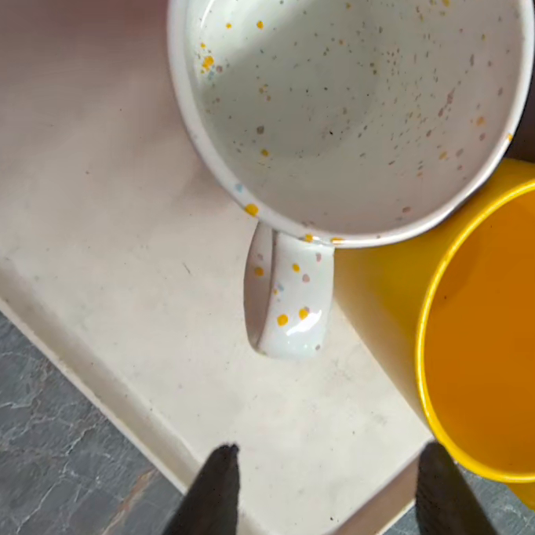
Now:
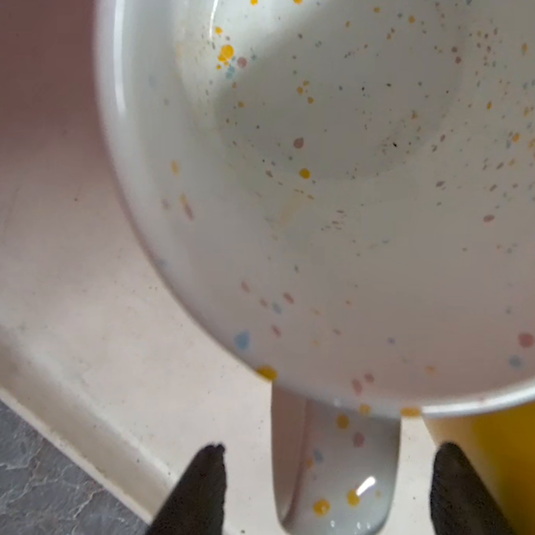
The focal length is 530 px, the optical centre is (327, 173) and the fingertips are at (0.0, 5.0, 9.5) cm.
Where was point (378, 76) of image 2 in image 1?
[318, 82]
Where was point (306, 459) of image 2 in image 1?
[272, 289]
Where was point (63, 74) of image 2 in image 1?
[83, 75]
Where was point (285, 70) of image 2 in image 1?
[251, 76]
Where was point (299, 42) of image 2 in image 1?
[260, 56]
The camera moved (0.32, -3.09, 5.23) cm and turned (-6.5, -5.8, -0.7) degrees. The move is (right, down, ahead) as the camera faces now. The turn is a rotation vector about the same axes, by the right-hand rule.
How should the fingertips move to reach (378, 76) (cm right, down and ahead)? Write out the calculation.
Same point in image 1: (318, 82)
Lens distortion: small
Without the rotation = (318, 82) rotated by (6.5, 5.8, 0.7) degrees = (374, 18)
Parallax in y = 18 - 76 = -58 px
Pixels from centre = 18 - 173 = -155 px
Depth = (focal length * move down - pixels from centre * move ahead) / parallax = (530 * (-3.09) - (-155) * 5.23) / (-58) = (-1637.7 - (-810.65)) / (-58) = -827.05 / (-58) = 14.3 cm
Right of the camera: about 1.4 cm
Down from the camera: about -2.4 cm
Offset = (right, down, depth) - fingertips = (1.4, -2.4, 14.3) - (0.0, 5.0, 9.5) = (1.4, -7.4, 4.8) cm
If I closed now, would that point be between the fingertips? no
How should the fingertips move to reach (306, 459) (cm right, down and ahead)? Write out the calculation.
Same point in image 1: (272, 289)
Lens distortion: small
Without the rotation = (272, 289) rotated by (6.5, 5.8, 0.7) degrees = (325, 226)
Parallax in y = 226 - 459 = -233 px
Pixels from centre = 226 - 173 = 53 px
Depth = (focal length * move down - pixels from centre * move ahead) / parallax = (530 * (-3.09) - 53 * 5.23) / (-233) = (-1637.7 - 277.19) / (-233) = -1914.89 / (-233) = 8.2 cm
Right of the camera: about -0.3 cm
Down from the camera: about 4.2 cm
Offset = (right, down, depth) - fingertips = (-0.3, 4.2, 8.2) - (0.0, 5.0, 9.5) = (-0.3, -0.8, -1.3) cm
If I closed now, would that point be between the fingertips? maybe
